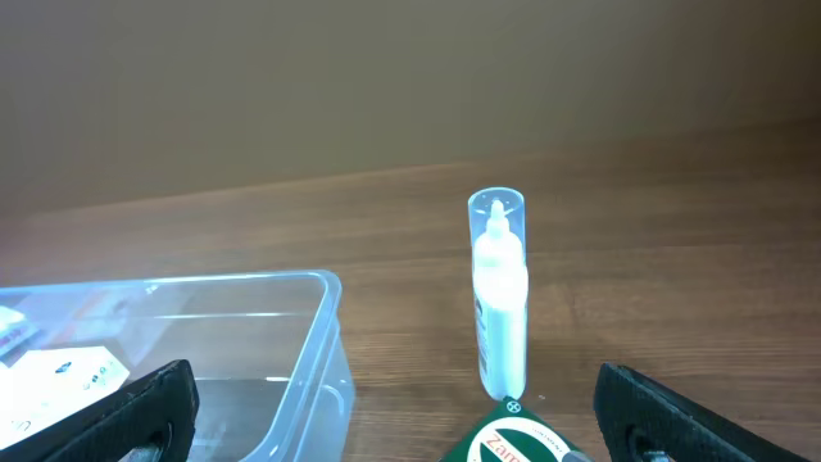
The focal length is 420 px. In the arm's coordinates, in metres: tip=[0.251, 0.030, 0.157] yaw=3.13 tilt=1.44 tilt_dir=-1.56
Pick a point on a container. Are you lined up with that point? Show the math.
Container: at (249, 325)
Going straight down, the gripper lands: below the picture
Gap right in the picture ≈ -0.134 m
Gap up in the picture ≈ 0.152 m
Picture right, in the arm's axes = (cos(yaw), sin(yaw)) = (cos(3.13), sin(3.13)) = (-1.000, 0.012)
Picture up, in the arm's axes = (-sin(yaw), cos(yaw)) = (-0.012, -1.000)
Move = gap right * picture right + gap up * picture up = -0.134 * (-1.000, 0.012) + 0.152 * (-0.012, -1.000) = (0.132, -0.154) m
Target = tip + move = (0.251, 0.030) + (0.132, -0.154) = (0.383, -0.124) m
Length of the move = sqrt(0.132^2 + (-0.154)^2) = 0.203 m
Lined up (within 0.02 m)? 0.203 >= 0.02, so no
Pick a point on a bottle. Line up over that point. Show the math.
Bottle: at (503, 340)
Going straight down, the gripper lands: below the picture
Gap right in the picture ≈ 0.039 m
Gap up in the picture ≈ 0.102 m
Picture right, in the arm's axes = (cos(yaw), sin(yaw)) = (cos(3.13), sin(3.13)) = (-1.000, 0.012)
Picture up, in the arm's axes = (-sin(yaw), cos(yaw)) = (-0.012, -1.000)
Move = gap right * picture right + gap up * picture up = 0.039 * (-1.000, 0.012) + 0.102 * (-0.012, -1.000) = (-0.040, -0.102) m
Target = tip + move = (0.251, 0.030) + (-0.040, -0.102) = (0.211, -0.072) m
Length of the move = sqrt((-0.040)^2 + (-0.102)^2) = 0.110 m
Lined up before moving (within 0.02 m)? 0.110 >= 0.02, so no
